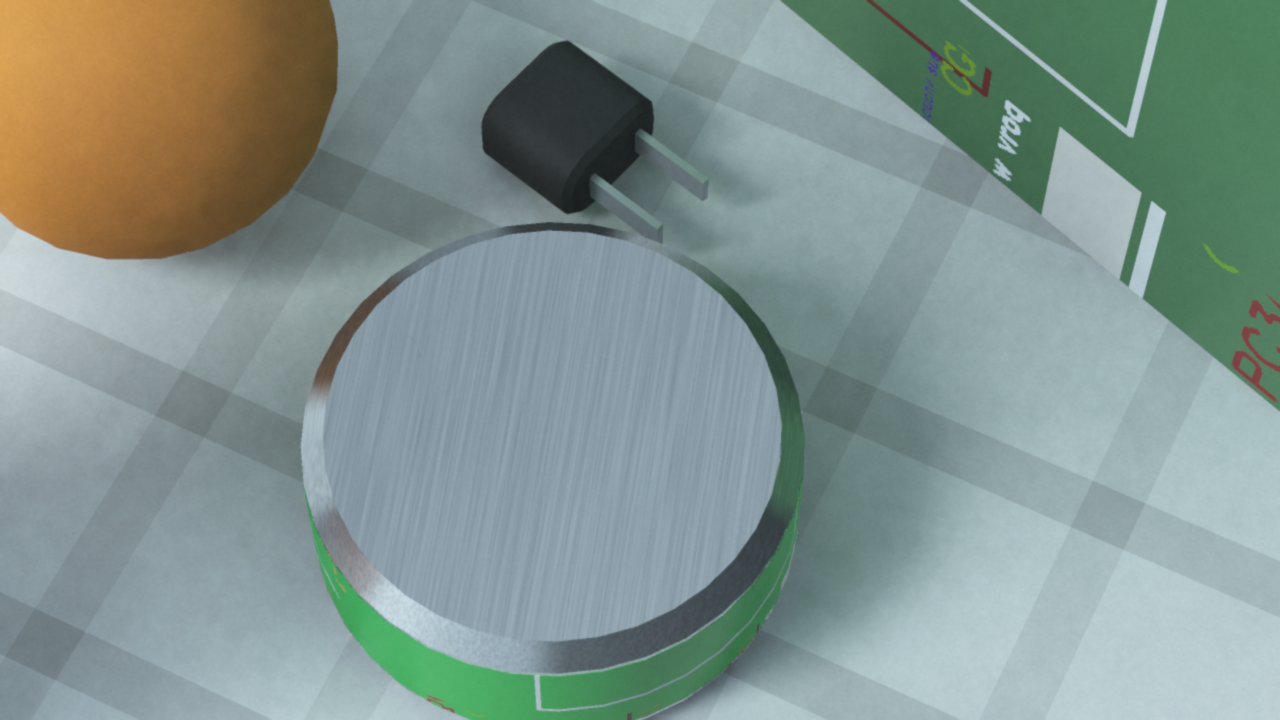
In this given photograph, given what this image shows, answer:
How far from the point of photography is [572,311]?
1.934 feet

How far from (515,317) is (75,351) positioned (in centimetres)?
8.9

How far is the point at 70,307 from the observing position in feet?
2.065

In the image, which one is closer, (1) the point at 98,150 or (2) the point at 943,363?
(1) the point at 98,150

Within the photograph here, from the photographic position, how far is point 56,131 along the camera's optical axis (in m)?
0.583

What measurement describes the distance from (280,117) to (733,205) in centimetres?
9.2

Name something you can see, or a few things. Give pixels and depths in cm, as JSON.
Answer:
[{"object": "can", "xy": [554, 474], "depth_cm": 57.5}]

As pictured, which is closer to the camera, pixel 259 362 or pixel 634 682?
pixel 634 682

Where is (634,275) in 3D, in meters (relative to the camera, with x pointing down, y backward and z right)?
(-0.015, -0.593, -0.001)

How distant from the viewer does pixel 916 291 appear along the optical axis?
2.071ft

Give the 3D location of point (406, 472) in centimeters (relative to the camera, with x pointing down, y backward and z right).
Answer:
(1.9, -57.5, -3.9)

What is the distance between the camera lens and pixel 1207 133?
57.4cm

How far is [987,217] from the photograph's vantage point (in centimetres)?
63.9

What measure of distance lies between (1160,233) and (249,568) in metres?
0.171

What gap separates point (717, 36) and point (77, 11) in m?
0.133

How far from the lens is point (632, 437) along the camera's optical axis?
578 millimetres

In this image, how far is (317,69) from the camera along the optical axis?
60.3 cm
